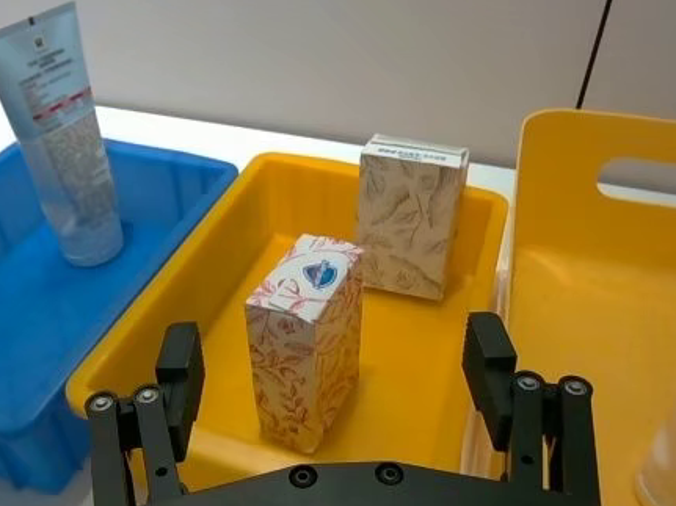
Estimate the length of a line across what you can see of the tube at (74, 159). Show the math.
True size ~ 16.9 cm
Opposite edges: (24, 20), (110, 257)
Size in pixels = sqrt((110 - 24)**2 + (257 - 20)**2) = 252 px
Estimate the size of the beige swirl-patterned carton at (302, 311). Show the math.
True size ~ 11.5 cm
Opposite edges: (297, 450), (306, 235)
Size in pixels = sqrt((306 - 297)**2 + (450 - 235)**2) = 215 px
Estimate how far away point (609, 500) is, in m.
0.32
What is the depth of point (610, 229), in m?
0.44
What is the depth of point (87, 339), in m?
0.31
